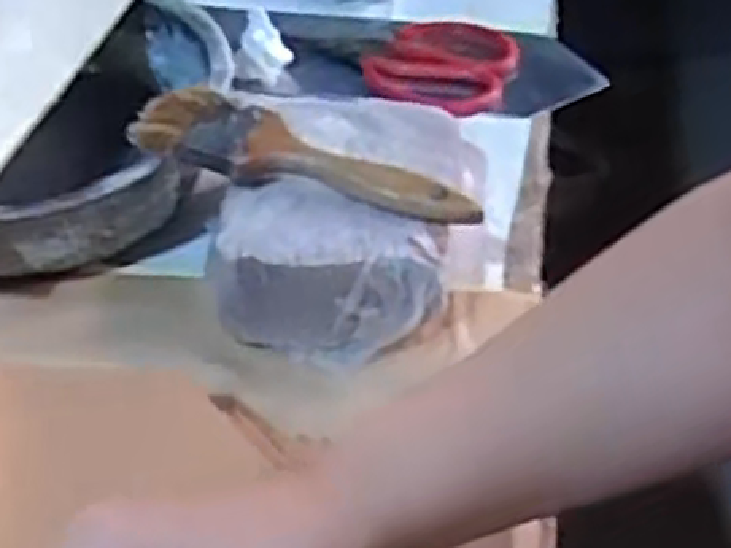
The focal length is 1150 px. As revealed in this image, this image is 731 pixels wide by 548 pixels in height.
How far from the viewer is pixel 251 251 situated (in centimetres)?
55.8

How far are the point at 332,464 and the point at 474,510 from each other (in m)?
0.052

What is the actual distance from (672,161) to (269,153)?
1.409 meters

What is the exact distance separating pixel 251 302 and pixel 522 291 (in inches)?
5.68

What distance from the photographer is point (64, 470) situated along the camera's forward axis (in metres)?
0.528

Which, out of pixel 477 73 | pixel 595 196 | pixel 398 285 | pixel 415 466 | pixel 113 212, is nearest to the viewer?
pixel 415 466

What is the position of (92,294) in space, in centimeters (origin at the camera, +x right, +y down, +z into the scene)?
(-15.0, 1.1, 63.9)

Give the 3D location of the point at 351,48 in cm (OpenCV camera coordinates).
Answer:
(-0.9, -15.4, 78.7)

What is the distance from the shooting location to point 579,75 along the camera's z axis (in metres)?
0.756

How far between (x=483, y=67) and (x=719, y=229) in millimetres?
361

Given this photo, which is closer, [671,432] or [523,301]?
[671,432]

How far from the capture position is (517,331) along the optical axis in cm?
42.5

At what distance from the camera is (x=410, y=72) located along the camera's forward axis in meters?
0.765

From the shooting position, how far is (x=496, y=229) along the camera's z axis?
646 millimetres

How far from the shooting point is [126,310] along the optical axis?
628 mm

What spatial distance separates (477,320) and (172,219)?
0.185 metres

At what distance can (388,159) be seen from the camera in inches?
23.67

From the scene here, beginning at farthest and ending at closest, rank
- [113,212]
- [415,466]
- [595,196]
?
1. [595,196]
2. [113,212]
3. [415,466]

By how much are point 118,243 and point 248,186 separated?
0.096m

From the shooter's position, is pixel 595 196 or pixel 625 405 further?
pixel 595 196

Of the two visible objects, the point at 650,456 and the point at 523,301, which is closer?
the point at 650,456

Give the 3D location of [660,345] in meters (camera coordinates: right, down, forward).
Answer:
(0.103, 0.025, 0.401)

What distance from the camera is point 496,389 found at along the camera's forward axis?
0.399 meters
